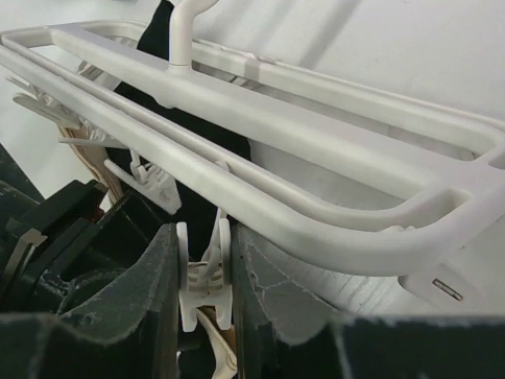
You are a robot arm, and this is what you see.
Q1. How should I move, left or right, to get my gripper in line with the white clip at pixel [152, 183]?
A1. left

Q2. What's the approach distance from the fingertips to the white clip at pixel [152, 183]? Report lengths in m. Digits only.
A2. 0.073

